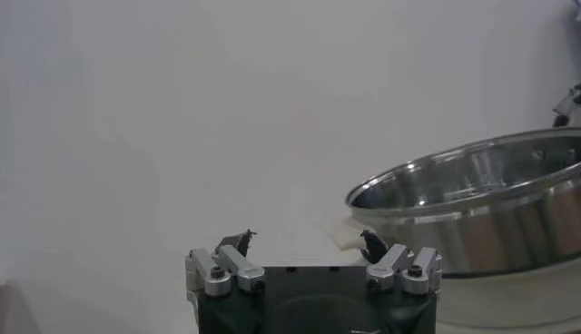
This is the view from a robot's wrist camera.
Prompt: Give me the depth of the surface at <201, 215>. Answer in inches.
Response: 26.4

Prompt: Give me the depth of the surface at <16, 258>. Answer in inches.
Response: 24.9

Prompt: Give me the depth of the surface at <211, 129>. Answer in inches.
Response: 25.8

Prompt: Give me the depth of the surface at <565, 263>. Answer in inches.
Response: 9.8

